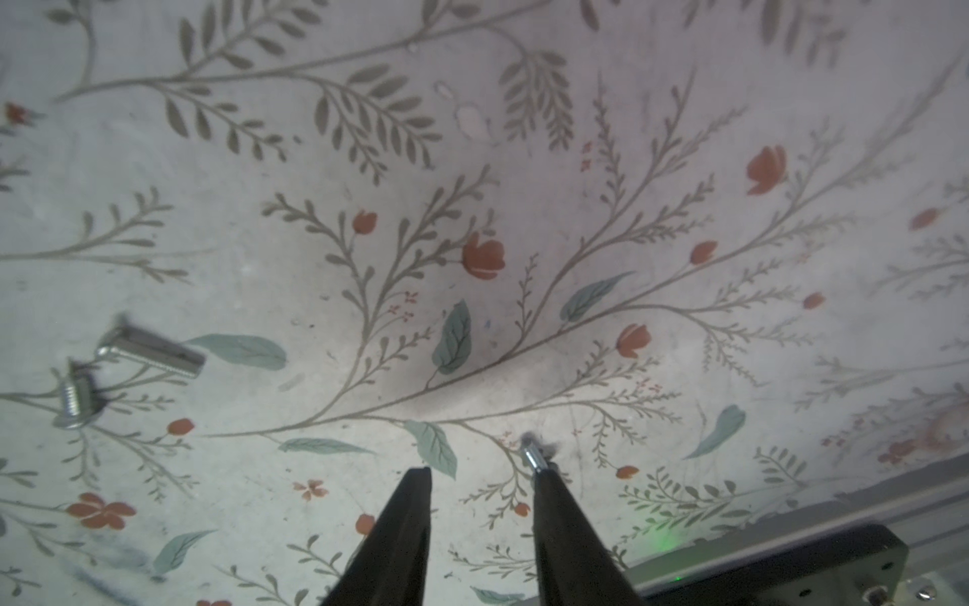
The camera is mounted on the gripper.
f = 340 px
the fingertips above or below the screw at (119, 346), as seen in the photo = below
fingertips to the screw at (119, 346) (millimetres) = 104
